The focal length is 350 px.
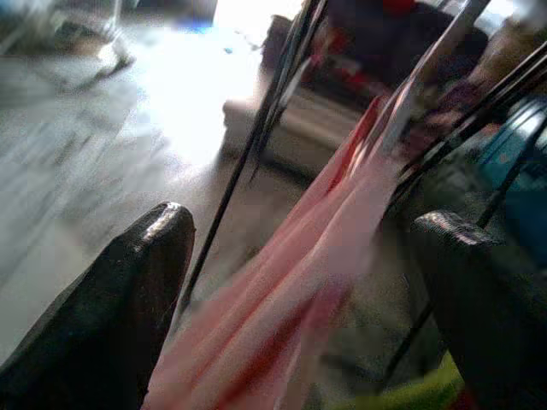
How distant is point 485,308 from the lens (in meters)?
0.069

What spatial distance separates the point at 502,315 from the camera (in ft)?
0.213

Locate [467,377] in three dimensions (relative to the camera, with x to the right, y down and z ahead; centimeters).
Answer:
(4.4, 4.0, 7.7)

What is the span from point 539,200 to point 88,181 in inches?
47.44

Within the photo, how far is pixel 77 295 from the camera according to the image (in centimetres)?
6.0

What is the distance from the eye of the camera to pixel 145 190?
1074 mm

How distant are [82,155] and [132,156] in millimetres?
151

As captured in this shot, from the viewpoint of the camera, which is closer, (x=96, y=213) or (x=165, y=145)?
(x=96, y=213)

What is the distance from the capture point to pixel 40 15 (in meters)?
1.133

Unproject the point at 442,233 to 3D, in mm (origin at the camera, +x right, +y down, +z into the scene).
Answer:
(42, 8, 85)

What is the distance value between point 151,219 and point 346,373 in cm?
91.0

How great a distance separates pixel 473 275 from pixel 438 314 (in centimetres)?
2.2

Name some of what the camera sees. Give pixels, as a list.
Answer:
- pink cloth (342, 256)

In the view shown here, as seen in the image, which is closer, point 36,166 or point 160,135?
point 36,166

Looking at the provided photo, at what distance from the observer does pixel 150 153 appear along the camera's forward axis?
3.994ft

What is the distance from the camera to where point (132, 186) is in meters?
1.067

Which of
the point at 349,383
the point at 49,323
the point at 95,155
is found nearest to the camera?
the point at 49,323

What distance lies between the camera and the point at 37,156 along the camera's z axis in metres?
1.019
